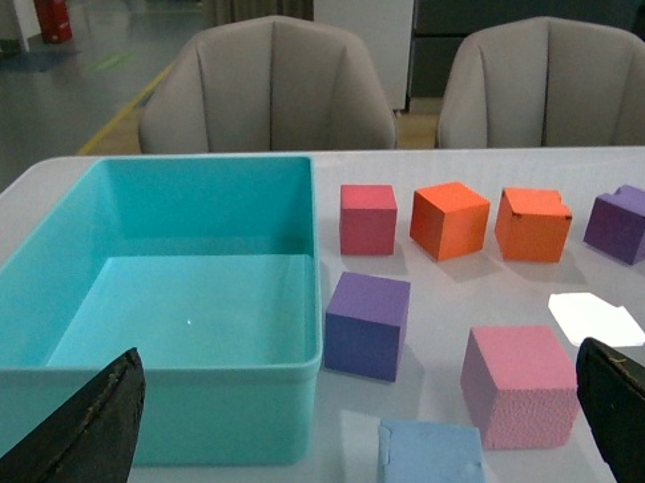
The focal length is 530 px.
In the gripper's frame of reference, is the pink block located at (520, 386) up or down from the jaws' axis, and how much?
The gripper's vertical error to the pink block located at (520, 386), expressed in its own frame, is 18.7 centimeters down.

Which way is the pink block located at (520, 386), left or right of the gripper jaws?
Measured against the claw, the pink block located at (520, 386) lies right.

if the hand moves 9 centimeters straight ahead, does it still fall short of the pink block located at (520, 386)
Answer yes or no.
yes

